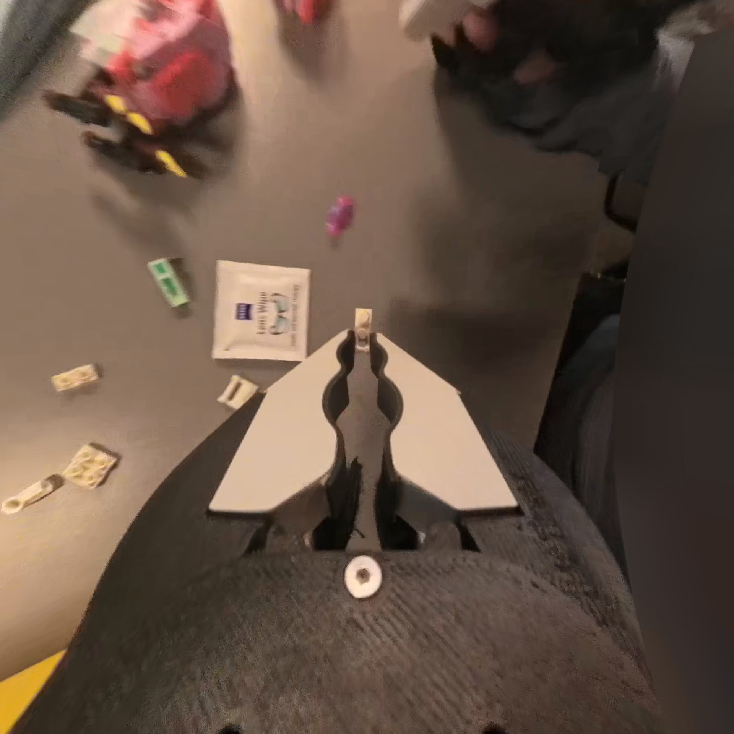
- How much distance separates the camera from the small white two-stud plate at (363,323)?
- 14.9cm
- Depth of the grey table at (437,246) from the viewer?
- 20.4cm
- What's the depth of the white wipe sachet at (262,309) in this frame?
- 17.6cm
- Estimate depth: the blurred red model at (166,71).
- 14.4cm
